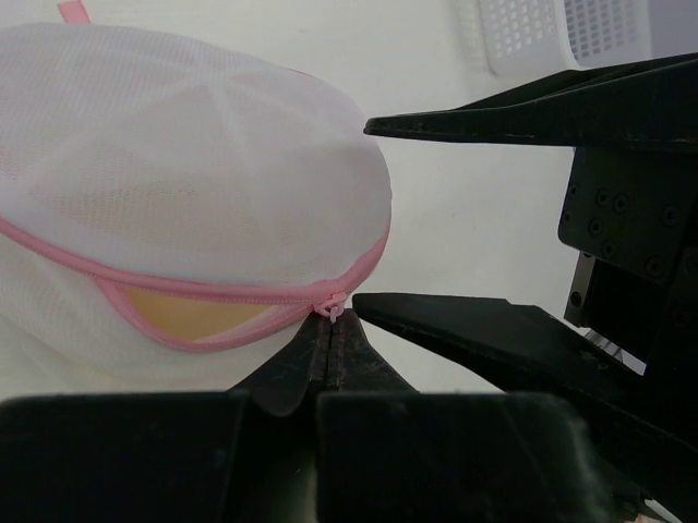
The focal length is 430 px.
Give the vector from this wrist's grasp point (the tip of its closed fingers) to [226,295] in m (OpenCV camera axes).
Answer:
(-0.038, -0.006, -0.002)

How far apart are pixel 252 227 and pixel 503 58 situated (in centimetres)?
44.3

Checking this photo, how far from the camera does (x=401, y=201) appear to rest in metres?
0.408

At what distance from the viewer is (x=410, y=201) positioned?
0.416 metres

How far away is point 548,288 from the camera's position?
591 mm

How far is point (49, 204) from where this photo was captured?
162 millimetres

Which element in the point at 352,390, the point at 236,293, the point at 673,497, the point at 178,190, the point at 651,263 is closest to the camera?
the point at 352,390

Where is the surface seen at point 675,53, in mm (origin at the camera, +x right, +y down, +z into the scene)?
(430, -284, 561)

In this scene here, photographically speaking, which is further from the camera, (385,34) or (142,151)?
(385,34)

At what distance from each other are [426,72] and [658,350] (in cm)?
38.8

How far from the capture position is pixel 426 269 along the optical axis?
42.8 cm

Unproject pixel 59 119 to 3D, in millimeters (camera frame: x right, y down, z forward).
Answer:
(-124, -63, 179)

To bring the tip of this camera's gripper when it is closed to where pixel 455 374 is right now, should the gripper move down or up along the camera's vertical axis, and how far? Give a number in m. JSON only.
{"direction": "down", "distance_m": 0.098}

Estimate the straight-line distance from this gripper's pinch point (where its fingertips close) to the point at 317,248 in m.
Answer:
0.027

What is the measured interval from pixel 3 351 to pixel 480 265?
42.6 centimetres

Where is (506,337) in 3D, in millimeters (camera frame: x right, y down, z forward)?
(47, 21, 128)

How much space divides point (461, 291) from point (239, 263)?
0.349 metres

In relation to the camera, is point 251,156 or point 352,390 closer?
point 352,390

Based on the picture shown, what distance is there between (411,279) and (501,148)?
0.743 ft

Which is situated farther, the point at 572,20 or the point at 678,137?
the point at 572,20

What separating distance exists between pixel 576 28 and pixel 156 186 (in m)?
0.653

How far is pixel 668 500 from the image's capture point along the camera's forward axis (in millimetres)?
103

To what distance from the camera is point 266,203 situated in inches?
6.66

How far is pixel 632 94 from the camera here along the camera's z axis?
0.306 feet

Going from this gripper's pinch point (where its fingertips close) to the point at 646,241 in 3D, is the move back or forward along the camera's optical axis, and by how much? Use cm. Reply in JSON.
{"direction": "back", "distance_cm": 2.4}

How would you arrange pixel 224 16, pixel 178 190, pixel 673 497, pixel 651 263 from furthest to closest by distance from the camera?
1. pixel 224 16
2. pixel 178 190
3. pixel 651 263
4. pixel 673 497

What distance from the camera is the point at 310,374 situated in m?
0.086
